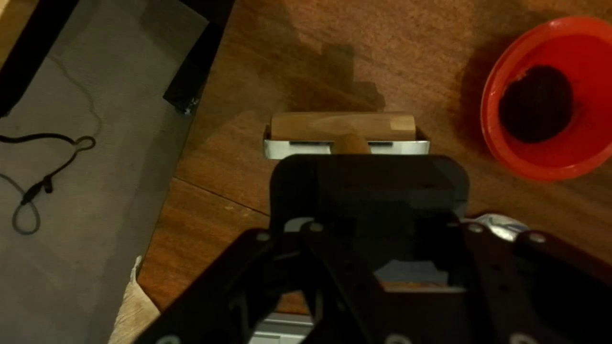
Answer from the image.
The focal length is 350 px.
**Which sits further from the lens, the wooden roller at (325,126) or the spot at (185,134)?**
the spot at (185,134)

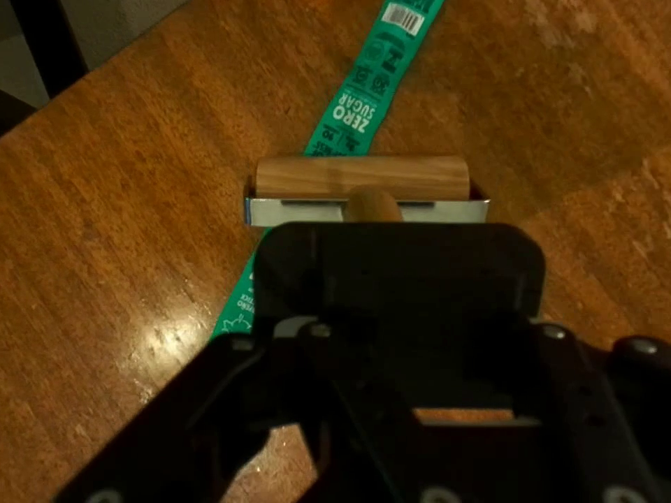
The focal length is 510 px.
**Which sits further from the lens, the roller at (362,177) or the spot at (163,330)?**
the spot at (163,330)

